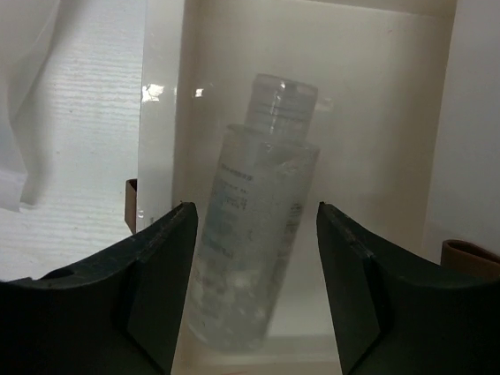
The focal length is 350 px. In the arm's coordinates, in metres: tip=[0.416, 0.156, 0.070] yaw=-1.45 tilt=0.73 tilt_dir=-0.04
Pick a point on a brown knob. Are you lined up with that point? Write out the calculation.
Brown knob: at (470, 256)
Where the gripper would land, going straight down: (249, 199)
Gap right in the image ≈ 0.066 m
Gap up in the image ≈ -0.006 m
Image right, in the arm's axes = (cos(yaw), sin(yaw)) = (cos(-1.45), sin(-1.45)) = (0.121, -0.993)
Image up, in the arm's axes = (-sin(yaw), cos(yaw)) = (0.993, 0.121)
Move = gap right * image right + gap up * image up = 0.066 * (0.121, -0.993) + (-0.006) * (0.993, 0.121) = (0.002, -0.066) m
Goal = tip + move = (0.416, 0.156) + (0.002, -0.066) = (0.418, 0.090) m
Length of the move = sqrt(0.002^2 + (-0.066)^2) = 0.066 m
Lined up (within 0.02 m)? 0.066 >= 0.02, so no
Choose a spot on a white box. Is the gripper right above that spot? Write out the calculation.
White box: at (399, 84)
Where the gripper would land, going straight down: (249, 199)
Gap right in the image ≈ 0.099 m
Gap up in the image ≈ 0.059 m
Image right, in the arm's axes = (cos(yaw), sin(yaw)) = (cos(-1.45), sin(-1.45)) = (0.121, -0.993)
Image up, in the arm's axes = (-sin(yaw), cos(yaw)) = (0.993, 0.121)
Move = gap right * image right + gap up * image up = 0.099 * (0.121, -0.993) + 0.059 * (0.993, 0.121) = (0.071, -0.091) m
Goal = tip + move = (0.416, 0.156) + (0.071, -0.091) = (0.487, 0.065) m
Length of the move = sqrt(0.071^2 + (-0.091)^2) = 0.115 m
Lined up (within 0.02 m)? 0.115 >= 0.02, so no
